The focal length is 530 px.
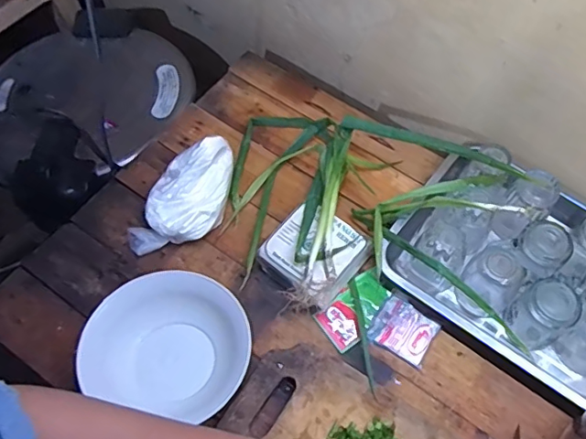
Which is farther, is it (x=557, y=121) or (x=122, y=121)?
(x=122, y=121)

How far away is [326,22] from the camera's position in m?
0.819

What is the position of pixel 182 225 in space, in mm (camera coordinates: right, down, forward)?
(-145, 9, 713)

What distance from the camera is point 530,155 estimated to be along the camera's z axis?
2.369 feet

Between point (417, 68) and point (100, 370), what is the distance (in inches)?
22.96

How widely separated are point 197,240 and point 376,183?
10.69 inches

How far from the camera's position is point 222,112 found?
0.868m

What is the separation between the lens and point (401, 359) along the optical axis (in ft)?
2.145

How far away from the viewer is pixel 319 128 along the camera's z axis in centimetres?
79.9

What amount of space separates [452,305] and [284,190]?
29.0 cm

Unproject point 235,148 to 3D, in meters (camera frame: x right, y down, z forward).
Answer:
(-0.086, -0.107, 0.820)

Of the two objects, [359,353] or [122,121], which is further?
[122,121]

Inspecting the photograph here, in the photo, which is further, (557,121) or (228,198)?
(228,198)

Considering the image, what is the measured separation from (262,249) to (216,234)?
0.284ft

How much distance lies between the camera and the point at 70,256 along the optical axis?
73.9cm

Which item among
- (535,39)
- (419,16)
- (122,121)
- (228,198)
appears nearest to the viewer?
(535,39)

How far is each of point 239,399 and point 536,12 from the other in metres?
0.556

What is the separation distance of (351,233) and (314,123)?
0.191 metres

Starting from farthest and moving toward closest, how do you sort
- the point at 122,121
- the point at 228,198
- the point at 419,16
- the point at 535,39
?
the point at 122,121, the point at 228,198, the point at 419,16, the point at 535,39

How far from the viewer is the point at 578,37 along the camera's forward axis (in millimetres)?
570

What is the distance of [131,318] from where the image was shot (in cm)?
65.4

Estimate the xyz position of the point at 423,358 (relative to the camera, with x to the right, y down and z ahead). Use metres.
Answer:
(0.164, 0.176, 0.650)

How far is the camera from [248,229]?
0.757 meters
